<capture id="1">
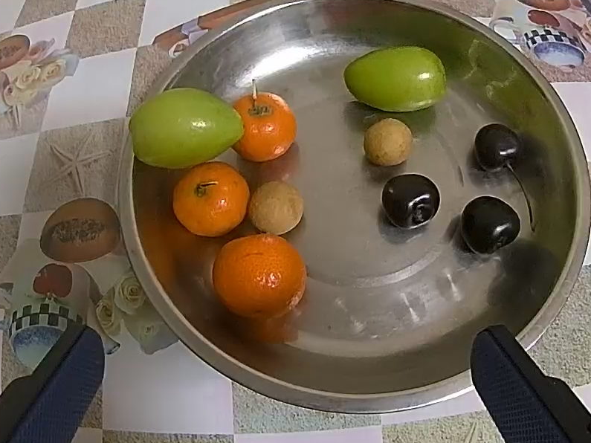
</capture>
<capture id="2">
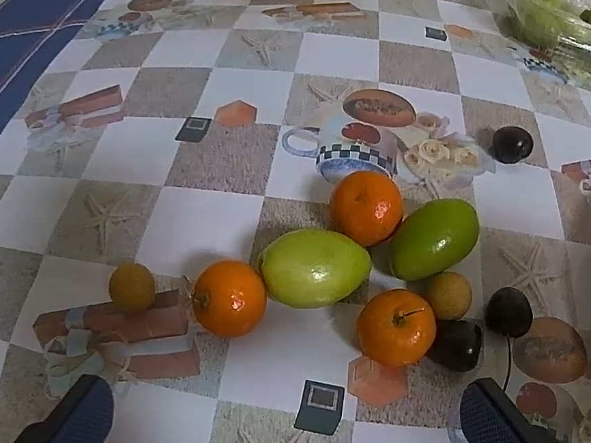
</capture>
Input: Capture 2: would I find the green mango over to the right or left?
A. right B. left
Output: A
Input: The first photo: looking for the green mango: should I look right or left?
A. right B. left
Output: B
